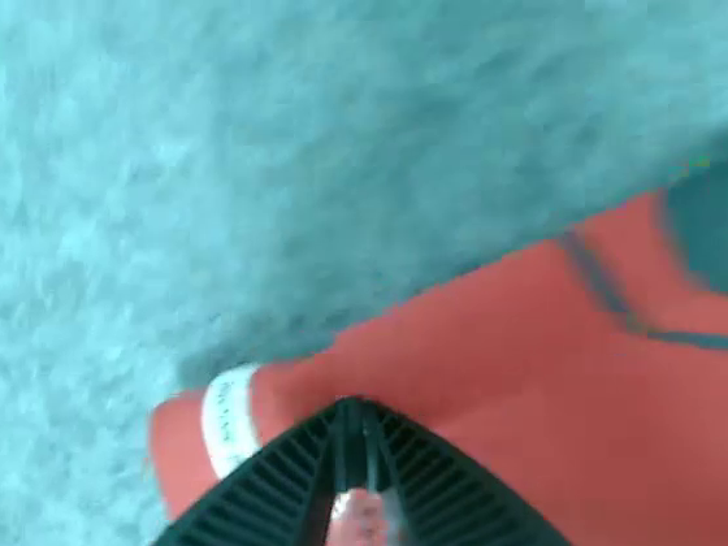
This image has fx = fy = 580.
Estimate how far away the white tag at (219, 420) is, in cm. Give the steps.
True size ≈ 1.1 cm
Edge pixels: (200, 421), (251, 420)
Apparent size = √((251 - 200)² + (421 - 420)²) = 51 px
Distance from the camera = focal length × true size / apparent size = 580 × 1.1 / 51 = 12.5 cm
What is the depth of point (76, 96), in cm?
13.4
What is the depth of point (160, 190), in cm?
13.6
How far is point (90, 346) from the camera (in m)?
0.144
